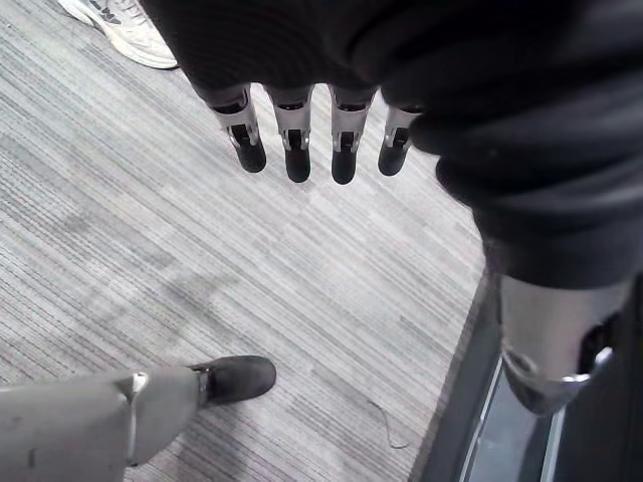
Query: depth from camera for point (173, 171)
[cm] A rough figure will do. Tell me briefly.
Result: About 59 centimetres from the camera.
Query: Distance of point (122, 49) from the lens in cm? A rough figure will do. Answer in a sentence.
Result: I'd estimate 62 centimetres.
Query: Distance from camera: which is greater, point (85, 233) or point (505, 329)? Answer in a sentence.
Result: The farther one is point (85, 233).
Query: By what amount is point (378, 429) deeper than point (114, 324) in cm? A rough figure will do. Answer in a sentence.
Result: The gap is 8 centimetres.
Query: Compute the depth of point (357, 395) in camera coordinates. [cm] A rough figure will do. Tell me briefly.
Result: Roughly 57 centimetres from the viewpoint.
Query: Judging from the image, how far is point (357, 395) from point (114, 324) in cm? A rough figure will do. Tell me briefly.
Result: Best guess: 43 centimetres.
